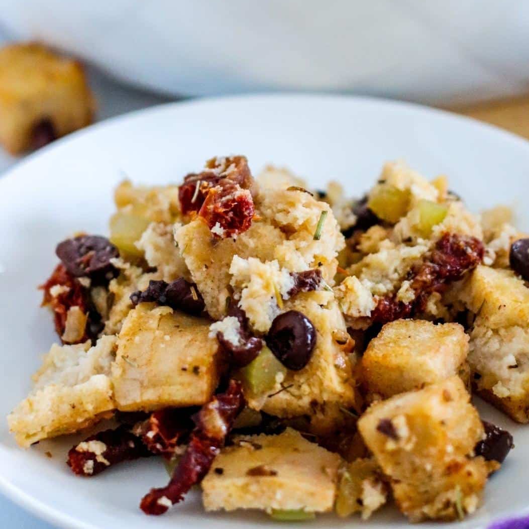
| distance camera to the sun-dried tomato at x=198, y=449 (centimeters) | 33.6 |
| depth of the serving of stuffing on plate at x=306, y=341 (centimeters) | 34.4 |
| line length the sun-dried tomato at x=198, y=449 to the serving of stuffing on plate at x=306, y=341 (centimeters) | 3.2 |
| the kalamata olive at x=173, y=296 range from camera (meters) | 0.363 |
